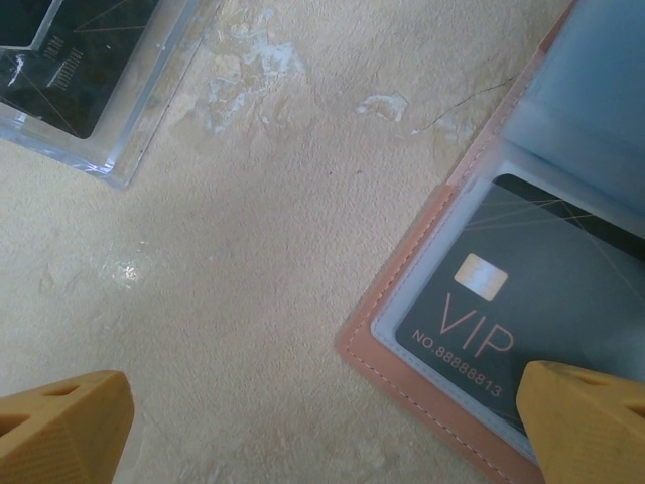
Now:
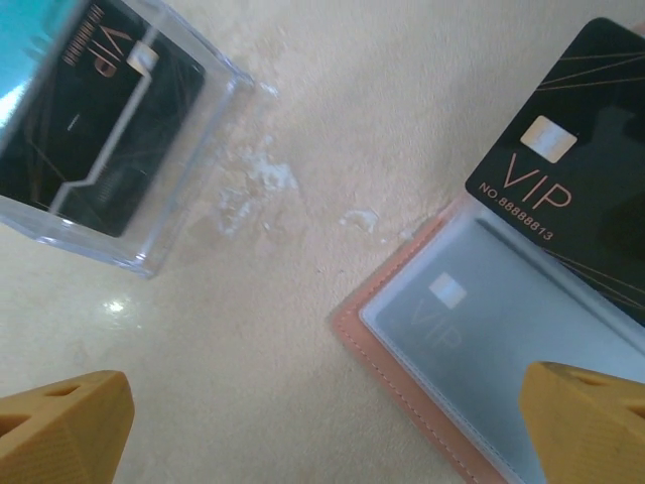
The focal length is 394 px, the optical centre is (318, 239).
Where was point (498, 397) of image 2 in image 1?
[569, 324]
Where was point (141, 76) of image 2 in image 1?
out of view
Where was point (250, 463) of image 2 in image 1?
[243, 406]
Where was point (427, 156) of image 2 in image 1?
[476, 21]
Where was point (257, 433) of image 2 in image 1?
[251, 371]
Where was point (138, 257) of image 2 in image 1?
[109, 165]
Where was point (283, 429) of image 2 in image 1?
[284, 366]
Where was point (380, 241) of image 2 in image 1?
[410, 132]
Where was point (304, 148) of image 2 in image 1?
[314, 21]
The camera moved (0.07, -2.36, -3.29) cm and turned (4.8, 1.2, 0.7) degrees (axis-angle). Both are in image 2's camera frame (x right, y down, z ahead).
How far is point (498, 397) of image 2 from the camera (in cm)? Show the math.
Match in image 1: (569, 324)
Lens distortion: small
Without the rotation = (569, 324) rotated by (-4.8, -1.2, -0.7) degrees = (564, 355)
Parallax in x = 564 − 498 = 66 px
Pixels from centre = 564 − 318 = 246 px
Depth = (focal length × move right − pixels from centre × move ahead) / parallax = (394 × 0.07 − 246 × (-3.29)) / 66 = (27.58 − (-809.34)) / 66 = 836.92 / 66 = 12.7 cm
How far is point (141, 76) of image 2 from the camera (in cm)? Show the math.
Match in image 1: out of view, so can't triangulate
Depth by eye ≈ 16.6 cm
